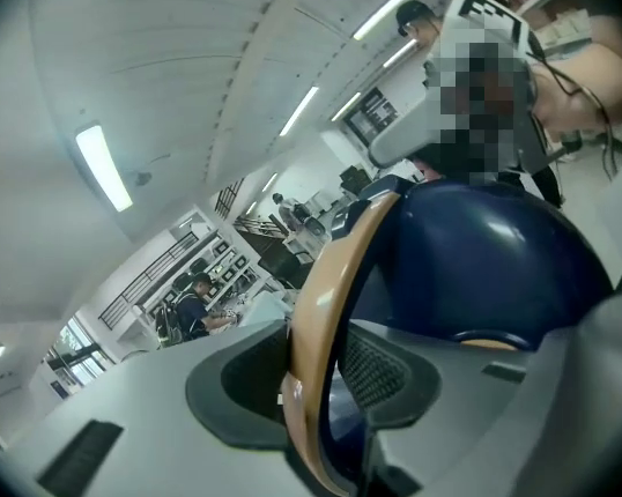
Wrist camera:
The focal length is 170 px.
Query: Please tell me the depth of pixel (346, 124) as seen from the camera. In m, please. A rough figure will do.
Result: 5.33 metres.
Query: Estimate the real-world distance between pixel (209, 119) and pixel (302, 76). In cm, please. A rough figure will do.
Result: 181 centimetres.
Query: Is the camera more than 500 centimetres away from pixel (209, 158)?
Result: No.
